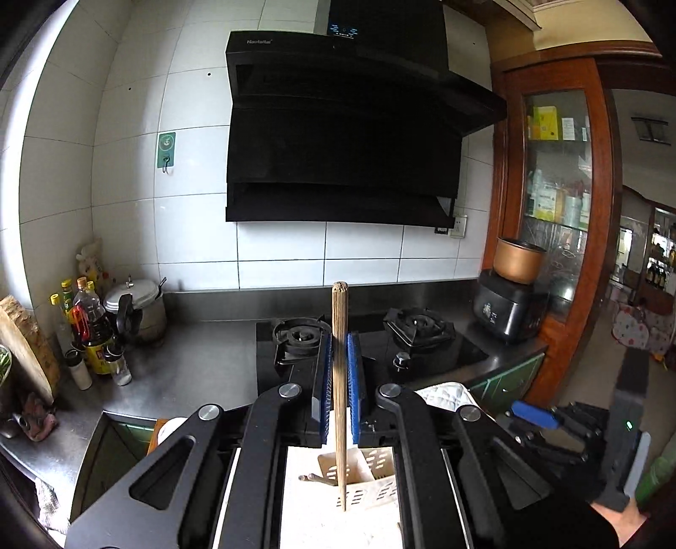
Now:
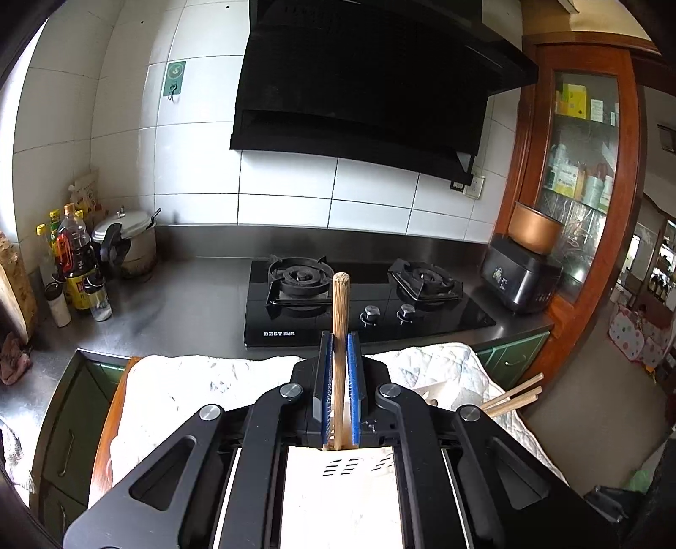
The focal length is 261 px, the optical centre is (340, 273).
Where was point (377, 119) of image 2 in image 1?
[359, 180]
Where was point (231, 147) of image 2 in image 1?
[227, 219]
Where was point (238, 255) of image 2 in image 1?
[244, 318]
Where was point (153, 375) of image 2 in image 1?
hidden
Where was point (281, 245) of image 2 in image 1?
[282, 307]
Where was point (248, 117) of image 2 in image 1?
[240, 189]
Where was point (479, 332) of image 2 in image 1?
[474, 367]
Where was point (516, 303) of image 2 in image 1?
[507, 334]
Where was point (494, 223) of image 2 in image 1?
[481, 257]
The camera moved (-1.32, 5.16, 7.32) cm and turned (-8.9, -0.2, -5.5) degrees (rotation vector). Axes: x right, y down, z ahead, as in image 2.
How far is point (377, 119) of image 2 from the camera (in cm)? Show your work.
Match in image 1: (359, 180)
Lens distortion: too large to triangulate
Estimated depth ~ 70.6 cm
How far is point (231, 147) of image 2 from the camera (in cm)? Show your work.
Match in image 1: (227, 219)
Lens distortion: too large to triangulate
Estimated depth ~ 67.0 cm
